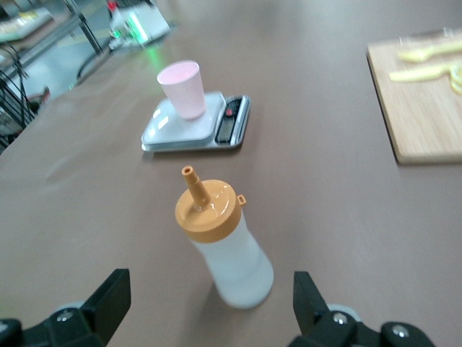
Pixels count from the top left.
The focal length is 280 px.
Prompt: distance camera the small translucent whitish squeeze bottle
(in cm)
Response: The small translucent whitish squeeze bottle is at a depth of 21.7 centimetres.

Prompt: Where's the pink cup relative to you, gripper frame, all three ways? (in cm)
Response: To touch the pink cup, the robot must shift its gripper 8.0 centimetres left, 19.0 centimetres up and 36.7 centimetres forward.

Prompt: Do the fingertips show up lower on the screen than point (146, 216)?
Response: Yes.

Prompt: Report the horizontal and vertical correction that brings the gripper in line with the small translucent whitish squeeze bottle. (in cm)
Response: To face the small translucent whitish squeeze bottle head-on, the hand should translate 0.7 centimetres left and 2.2 centimetres up.

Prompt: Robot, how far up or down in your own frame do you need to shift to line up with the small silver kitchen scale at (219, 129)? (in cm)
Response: To line the gripper up with the small silver kitchen scale in its own frame, it must move 10.1 centimetres up.

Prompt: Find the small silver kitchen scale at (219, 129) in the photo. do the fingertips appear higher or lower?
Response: In the photo, the fingertips appear lower than the small silver kitchen scale at (219, 129).

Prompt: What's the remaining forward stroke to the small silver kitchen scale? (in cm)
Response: In the gripper's forward direction, the gap from the tips to the small silver kitchen scale measures 36.7 centimetres.

